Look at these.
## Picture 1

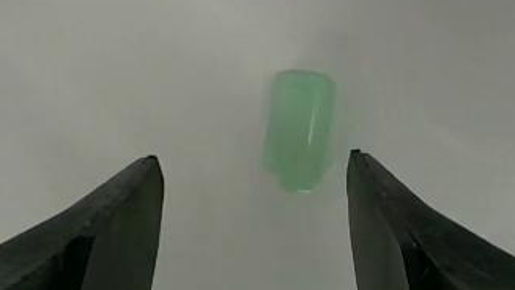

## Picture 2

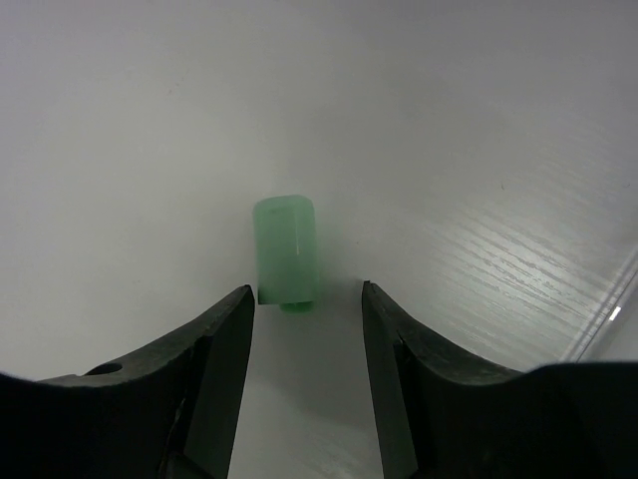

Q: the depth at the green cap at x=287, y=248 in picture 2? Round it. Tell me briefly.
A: About 5 in.
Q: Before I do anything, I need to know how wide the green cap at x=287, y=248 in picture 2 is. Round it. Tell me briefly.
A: Approximately 1 in.
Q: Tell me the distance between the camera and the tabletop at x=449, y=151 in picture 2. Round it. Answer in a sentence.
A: I'd estimate 6 in.
